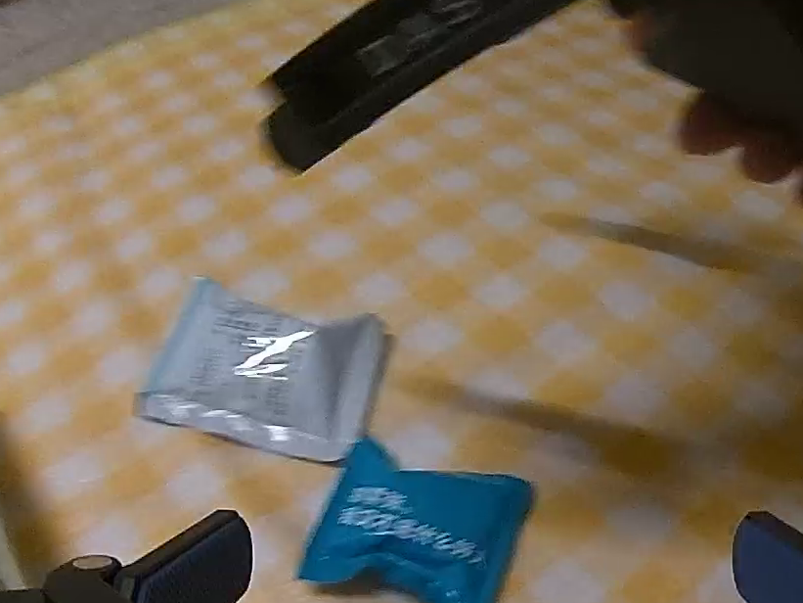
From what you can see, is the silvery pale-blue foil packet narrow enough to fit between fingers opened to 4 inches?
Yes.
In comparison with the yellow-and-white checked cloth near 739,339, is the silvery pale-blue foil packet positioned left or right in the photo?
Left.
